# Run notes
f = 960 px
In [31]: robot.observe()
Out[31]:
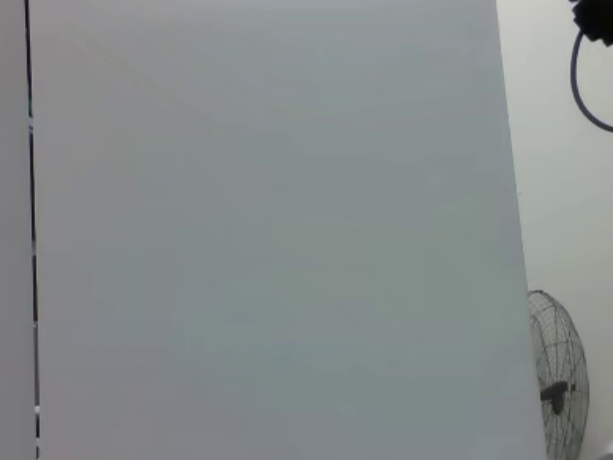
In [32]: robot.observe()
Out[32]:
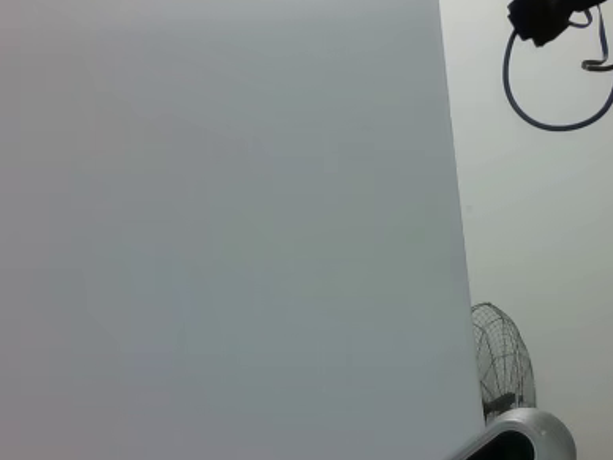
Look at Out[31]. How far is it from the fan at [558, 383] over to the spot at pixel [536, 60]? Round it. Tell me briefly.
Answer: Around 0.9 metres, point to point.
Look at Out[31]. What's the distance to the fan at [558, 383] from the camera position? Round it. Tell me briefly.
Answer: Roughly 2.8 metres.
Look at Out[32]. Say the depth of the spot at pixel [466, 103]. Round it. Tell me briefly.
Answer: That's 2.9 metres.
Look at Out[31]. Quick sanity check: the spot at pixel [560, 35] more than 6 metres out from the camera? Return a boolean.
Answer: False
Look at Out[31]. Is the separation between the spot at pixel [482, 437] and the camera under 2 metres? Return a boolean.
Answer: True
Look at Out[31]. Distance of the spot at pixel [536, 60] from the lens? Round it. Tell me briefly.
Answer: I'd estimate 2.8 metres.
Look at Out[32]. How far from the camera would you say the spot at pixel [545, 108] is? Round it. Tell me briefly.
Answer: It's roughly 2.8 metres from the lens.
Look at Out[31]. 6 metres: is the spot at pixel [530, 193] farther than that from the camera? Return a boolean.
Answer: False
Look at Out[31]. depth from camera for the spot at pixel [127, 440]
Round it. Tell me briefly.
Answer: That's 0.8 metres.
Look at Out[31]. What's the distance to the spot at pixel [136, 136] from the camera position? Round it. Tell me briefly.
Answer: 0.8 metres or so.
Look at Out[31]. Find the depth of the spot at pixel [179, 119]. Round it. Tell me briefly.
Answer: 0.8 metres, roughly.
